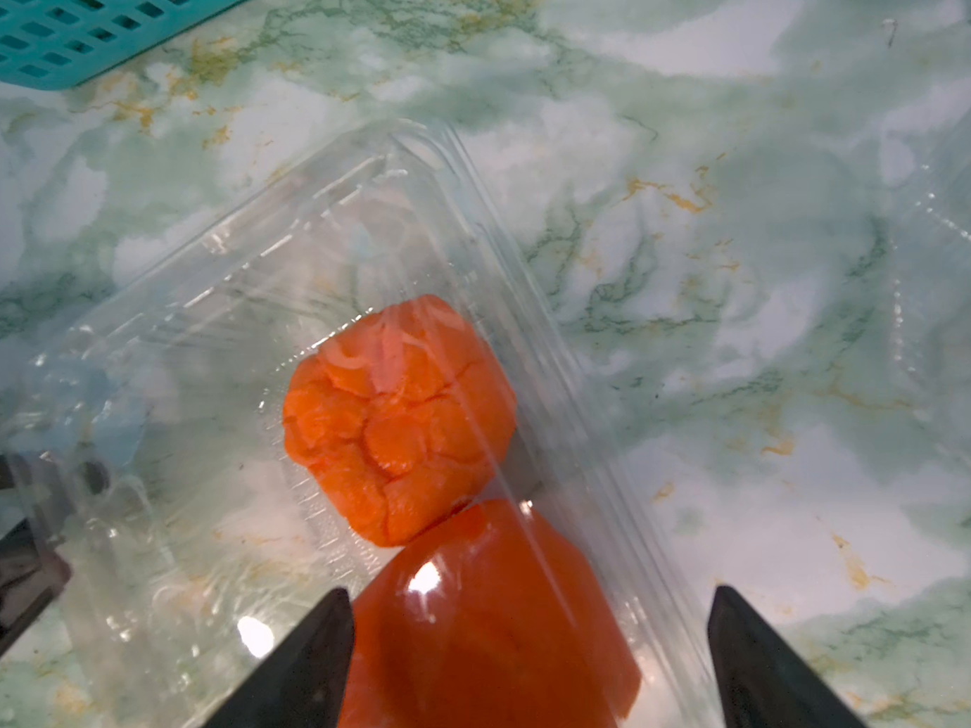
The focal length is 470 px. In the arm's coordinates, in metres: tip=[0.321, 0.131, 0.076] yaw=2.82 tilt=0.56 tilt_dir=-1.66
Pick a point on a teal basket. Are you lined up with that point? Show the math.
Teal basket: at (29, 10)
Going straight down, the gripper lands at: (531, 571)
Error right in the picture: about -0.169 m
Error up in the picture: about 0.158 m
Picture right, in the arm's axes = (cos(yaw), sin(yaw)) = (cos(2.82), sin(2.82)) = (-0.949, 0.316)
Picture up, in the arm's axes = (-sin(yaw), cos(yaw)) = (-0.316, -0.949)
Move = error right * picture right + error up * picture up = -0.169 * (-0.949, 0.316) + 0.158 * (-0.316, -0.949) = (0.110, -0.203) m
Target = tip + move = (0.321, 0.131) + (0.110, -0.203) = (0.431, -0.072) m
Distance to move = sqrt(0.110^2 + (-0.203)^2) = 0.231 m
Lined up (within 0.02 m)? 0.231 >= 0.02, so no
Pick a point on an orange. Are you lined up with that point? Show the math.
Orange: at (400, 402)
Going straight down, the gripper lands at: (531, 571)
Error right in the picture: about -0.036 m
Error up in the picture: about 0.039 m
Picture right, in the arm's axes = (cos(yaw), sin(yaw)) = (cos(2.82), sin(2.82)) = (-0.949, 0.316)
Picture up, in the arm's axes = (-sin(yaw), cos(yaw)) = (-0.316, -0.949)
Move = error right * picture right + error up * picture up = -0.036 * (-0.949, 0.316) + 0.039 * (-0.316, -0.949) = (0.022, -0.048) m
Target = tip + move = (0.321, 0.131) + (0.022, -0.048) = (0.343, 0.083) m
Distance to move = sqrt(0.022^2 + (-0.048)^2) = 0.053 m
Lined up (within 0.02 m)? 0.053 >= 0.02, so no
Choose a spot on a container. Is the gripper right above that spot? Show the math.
Container: at (203, 540)
Going straight down, the gripper lands at: (531, 571)
Error right in the picture: about -0.133 m
Error up in the picture: about -0.014 m, after correcting for the viewing angle (in raw pixels, the point is above the landing spot)
Picture right, in the arm's axes = (cos(yaw), sin(yaw)) = (cos(2.82), sin(2.82)) = (-0.949, 0.316)
Picture up, in the arm's axes = (-sin(yaw), cos(yaw)) = (-0.316, -0.949)
Move = error right * picture right + error up * picture up = -0.133 * (-0.949, 0.316) + (-0.014) * (-0.316, -0.949) = (0.131, -0.029) m
Target = tip + move = (0.321, 0.131) + (0.131, -0.029) = (0.452, 0.102) m
Distance to move = sqrt(0.131^2 + (-0.029)^2) = 0.134 m
Lined up (within 0.02 m)? 0.134 >= 0.02, so no
